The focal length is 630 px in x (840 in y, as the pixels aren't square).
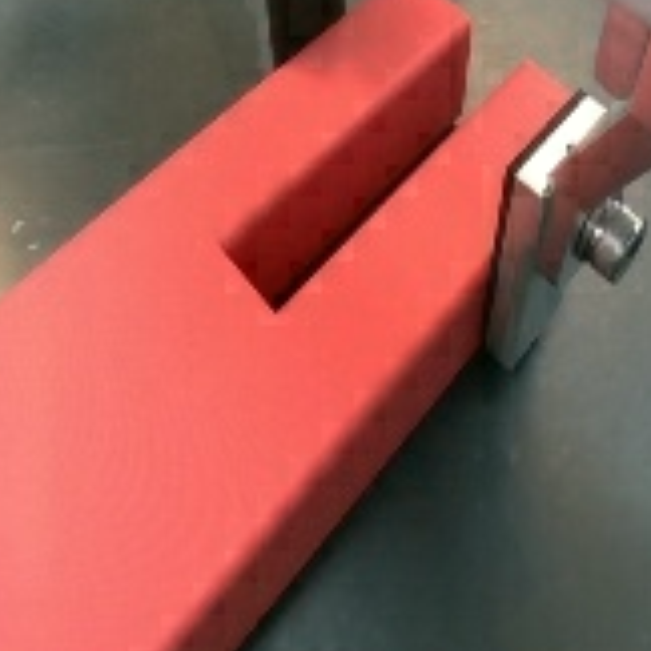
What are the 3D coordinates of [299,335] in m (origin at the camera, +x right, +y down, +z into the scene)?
(-0.005, 0.001, 0.119)

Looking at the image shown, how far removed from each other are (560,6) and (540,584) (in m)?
0.13

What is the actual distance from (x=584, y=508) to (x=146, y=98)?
137mm

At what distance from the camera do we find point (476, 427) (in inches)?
5.16

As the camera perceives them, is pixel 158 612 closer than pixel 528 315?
Yes

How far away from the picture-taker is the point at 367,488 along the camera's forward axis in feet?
0.42

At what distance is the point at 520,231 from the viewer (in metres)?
0.11

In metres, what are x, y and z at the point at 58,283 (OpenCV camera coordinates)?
(-0.052, -0.006, 0.125)

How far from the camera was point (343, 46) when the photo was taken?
0.15m

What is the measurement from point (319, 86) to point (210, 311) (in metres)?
0.05

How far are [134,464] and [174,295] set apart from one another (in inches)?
1.05

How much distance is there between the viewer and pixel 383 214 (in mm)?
130

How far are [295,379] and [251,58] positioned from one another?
0.310 feet

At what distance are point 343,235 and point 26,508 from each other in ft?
0.28

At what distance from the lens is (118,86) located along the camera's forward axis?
0.589ft

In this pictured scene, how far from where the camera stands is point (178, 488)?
0.354ft

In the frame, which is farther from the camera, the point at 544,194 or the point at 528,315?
the point at 528,315

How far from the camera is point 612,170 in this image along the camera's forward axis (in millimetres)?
99

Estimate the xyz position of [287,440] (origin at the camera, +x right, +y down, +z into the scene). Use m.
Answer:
(-0.006, 0.015, 0.111)

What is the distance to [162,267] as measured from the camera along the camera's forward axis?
12.7 centimetres

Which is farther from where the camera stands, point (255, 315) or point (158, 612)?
point (255, 315)
